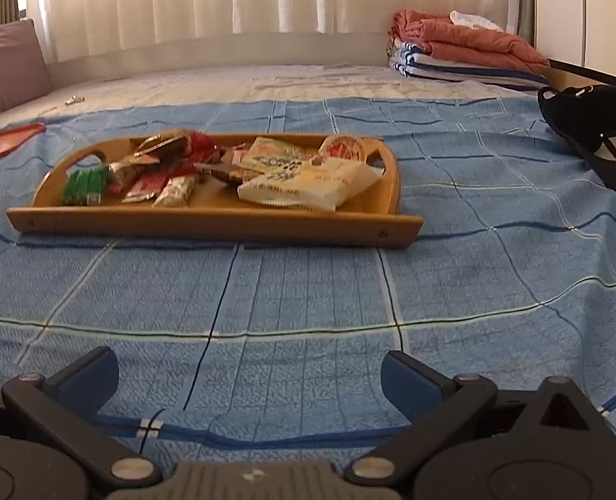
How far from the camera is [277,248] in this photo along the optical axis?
0.317 meters

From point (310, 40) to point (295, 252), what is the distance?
1512 mm

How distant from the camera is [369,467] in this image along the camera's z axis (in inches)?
2.31

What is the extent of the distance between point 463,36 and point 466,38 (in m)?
0.014

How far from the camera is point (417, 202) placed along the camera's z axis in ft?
1.295

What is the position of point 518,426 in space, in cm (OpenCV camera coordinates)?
(4.2, 3.4, 6.8)

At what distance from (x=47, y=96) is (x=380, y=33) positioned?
1.429 m

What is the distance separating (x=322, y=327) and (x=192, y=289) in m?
0.092

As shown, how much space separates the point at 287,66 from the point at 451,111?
0.948 m

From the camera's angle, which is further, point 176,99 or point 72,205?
point 176,99

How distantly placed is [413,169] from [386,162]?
0.085 metres

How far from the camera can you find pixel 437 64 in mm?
1242

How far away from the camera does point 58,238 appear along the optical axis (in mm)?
324

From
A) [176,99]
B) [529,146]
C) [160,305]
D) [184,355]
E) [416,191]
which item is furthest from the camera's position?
[176,99]

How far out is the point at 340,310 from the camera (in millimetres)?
253

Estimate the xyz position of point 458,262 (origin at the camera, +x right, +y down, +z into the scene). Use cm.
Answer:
(11.3, 0.9, 29.6)

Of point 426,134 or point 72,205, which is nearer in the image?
point 72,205

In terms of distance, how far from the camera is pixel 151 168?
1.413 ft

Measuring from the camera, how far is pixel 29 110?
1.098 metres

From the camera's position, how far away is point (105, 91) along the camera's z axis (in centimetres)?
123.0

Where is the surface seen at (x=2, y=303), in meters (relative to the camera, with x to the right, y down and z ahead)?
(-0.219, 0.039, 0.237)

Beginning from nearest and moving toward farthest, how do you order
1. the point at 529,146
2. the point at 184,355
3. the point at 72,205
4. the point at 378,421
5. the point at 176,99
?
the point at 378,421, the point at 184,355, the point at 72,205, the point at 529,146, the point at 176,99

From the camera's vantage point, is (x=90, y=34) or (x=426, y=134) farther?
(x=90, y=34)
